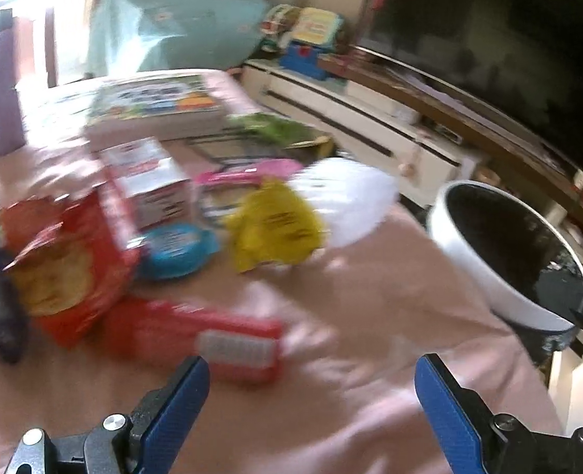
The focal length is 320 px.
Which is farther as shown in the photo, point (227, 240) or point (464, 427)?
point (227, 240)

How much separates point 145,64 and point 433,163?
1322mm

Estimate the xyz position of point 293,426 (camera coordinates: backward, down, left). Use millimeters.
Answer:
(-136, 92, 0)

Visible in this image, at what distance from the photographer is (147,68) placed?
1247mm

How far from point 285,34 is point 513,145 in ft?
3.887

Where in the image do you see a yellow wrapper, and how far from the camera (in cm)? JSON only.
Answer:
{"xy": [275, 226], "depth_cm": 19.0}

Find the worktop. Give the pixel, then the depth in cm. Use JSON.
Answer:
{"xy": [325, 451], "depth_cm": 12.5}

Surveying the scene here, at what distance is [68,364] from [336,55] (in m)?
1.458

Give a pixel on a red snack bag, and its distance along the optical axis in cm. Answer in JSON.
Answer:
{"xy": [66, 270], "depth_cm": 13.6}

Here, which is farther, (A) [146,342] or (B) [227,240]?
(B) [227,240]

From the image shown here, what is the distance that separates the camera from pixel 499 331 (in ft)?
0.645

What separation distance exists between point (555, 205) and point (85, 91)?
1299 mm

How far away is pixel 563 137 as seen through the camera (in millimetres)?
797

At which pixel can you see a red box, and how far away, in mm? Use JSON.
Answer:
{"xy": [200, 335], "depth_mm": 140}

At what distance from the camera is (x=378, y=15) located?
1142 millimetres

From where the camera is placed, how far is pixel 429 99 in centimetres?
99.7

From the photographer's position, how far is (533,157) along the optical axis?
0.839 metres

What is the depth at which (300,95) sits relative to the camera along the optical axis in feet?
4.363

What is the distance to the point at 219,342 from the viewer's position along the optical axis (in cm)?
14.0

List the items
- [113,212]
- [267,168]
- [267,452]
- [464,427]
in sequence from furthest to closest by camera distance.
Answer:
[267,168]
[113,212]
[267,452]
[464,427]

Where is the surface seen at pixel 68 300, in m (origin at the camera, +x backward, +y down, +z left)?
(-0.131, 0.028, 0.114)
